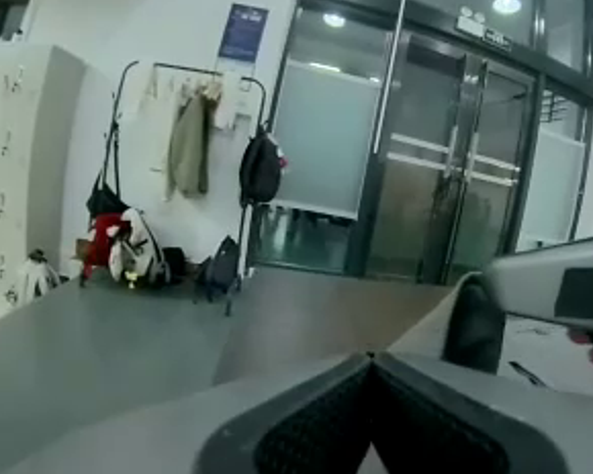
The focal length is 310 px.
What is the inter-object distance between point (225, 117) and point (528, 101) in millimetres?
2822

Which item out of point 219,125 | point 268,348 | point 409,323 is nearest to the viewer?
point 268,348

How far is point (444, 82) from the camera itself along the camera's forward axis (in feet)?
7.635

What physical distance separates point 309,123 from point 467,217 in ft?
5.570

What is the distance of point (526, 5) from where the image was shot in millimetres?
2139

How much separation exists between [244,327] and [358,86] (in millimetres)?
2477

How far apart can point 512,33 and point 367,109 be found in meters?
1.832

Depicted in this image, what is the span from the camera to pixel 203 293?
221.3 cm

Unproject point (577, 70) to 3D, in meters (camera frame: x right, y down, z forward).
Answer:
(3.126, -1.868, 2.275)

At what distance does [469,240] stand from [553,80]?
1.959 metres

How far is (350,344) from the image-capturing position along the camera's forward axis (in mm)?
425

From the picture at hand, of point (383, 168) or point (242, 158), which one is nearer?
point (242, 158)

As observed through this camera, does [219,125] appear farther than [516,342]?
Yes

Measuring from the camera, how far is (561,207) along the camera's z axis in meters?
2.579

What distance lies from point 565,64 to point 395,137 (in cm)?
232.9

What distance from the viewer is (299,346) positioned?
0.409 metres

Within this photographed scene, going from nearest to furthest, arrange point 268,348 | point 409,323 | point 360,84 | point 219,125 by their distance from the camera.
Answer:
point 268,348
point 409,323
point 219,125
point 360,84

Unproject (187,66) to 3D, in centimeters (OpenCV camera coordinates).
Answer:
(-84.7, -122.1, 207.3)

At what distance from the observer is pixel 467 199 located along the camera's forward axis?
2565 millimetres

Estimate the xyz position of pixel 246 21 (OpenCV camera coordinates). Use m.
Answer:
(-0.432, -1.568, 1.991)

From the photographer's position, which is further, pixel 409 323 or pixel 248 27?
pixel 248 27

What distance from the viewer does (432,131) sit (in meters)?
2.440

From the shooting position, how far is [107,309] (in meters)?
1.772
